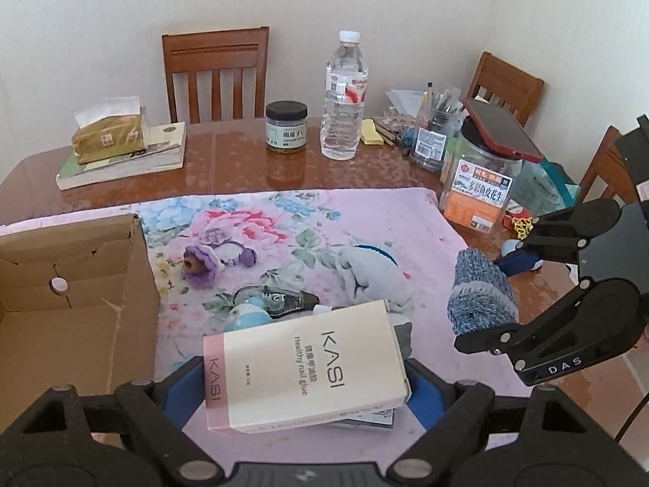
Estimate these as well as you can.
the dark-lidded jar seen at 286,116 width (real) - 6.9 cm
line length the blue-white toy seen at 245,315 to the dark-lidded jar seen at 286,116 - 39.0 cm
